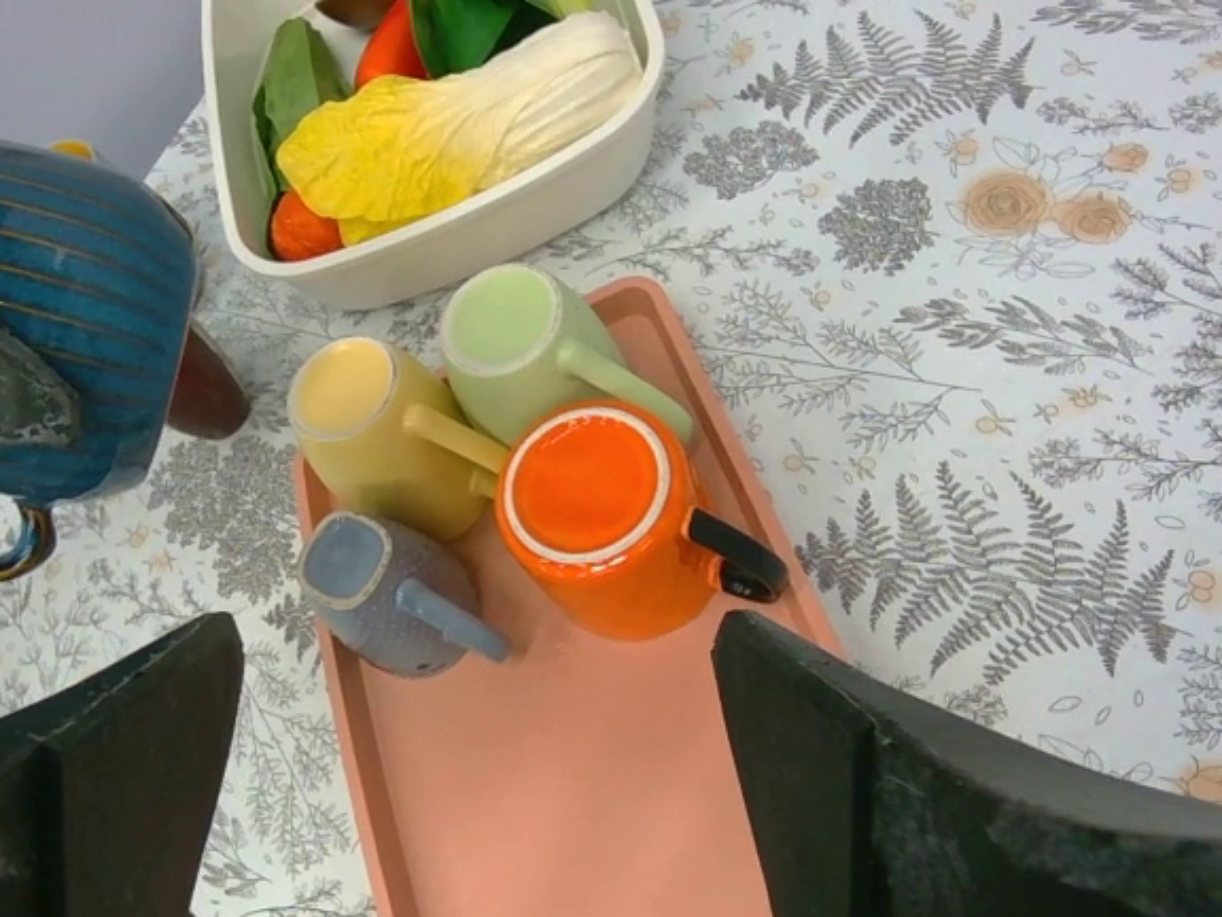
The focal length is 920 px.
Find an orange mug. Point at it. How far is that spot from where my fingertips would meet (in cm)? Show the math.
Where the fingertips would meet: at (476, 633), depth ~ 14.9 cm
Orange mug: at (620, 542), depth ~ 36.0 cm
Forward = object depth - fingertip depth = 36.0 - 14.9 = 21.1 cm
Right of the fingertips ~ 5.5 cm
Down from the fingertips ~ -0.9 cm
Straight-line distance = sqrt(forward**2 + right**2 + down**2) = sqrt(21.1**2 + 5.5**2 + (-0.9)**2) = 21.8 cm
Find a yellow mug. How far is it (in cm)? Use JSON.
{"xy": [389, 444], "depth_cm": 41.3}
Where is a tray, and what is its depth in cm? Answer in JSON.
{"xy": [563, 864], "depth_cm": 40.7}
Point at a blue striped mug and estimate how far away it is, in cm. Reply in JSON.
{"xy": [58, 243], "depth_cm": 19.3}
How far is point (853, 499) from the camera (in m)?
0.438
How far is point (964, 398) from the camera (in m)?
0.437
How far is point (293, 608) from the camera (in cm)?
52.8
